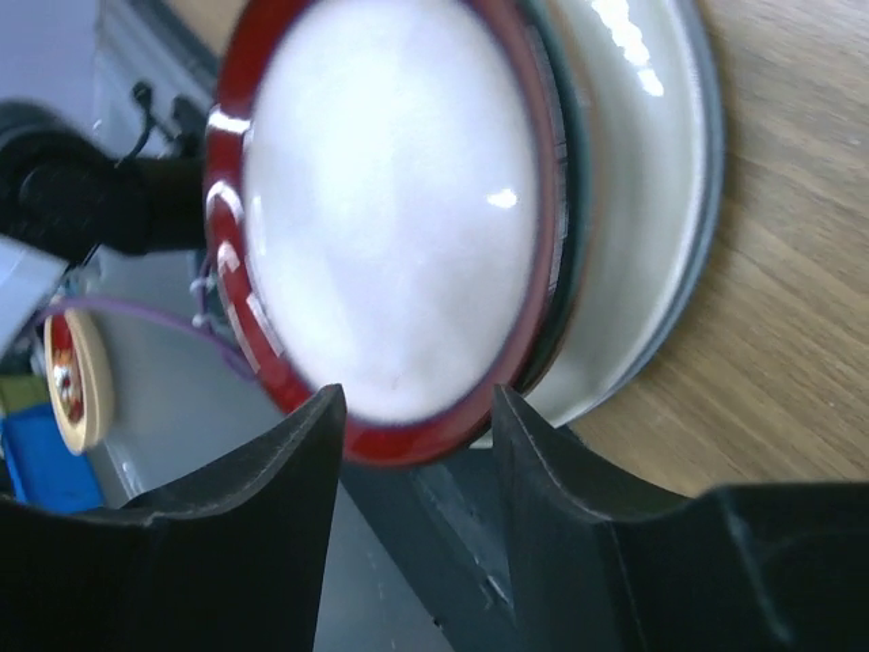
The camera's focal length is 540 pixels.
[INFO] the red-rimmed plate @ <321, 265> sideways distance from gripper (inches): left: 2
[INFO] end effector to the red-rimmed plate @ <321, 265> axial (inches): 4
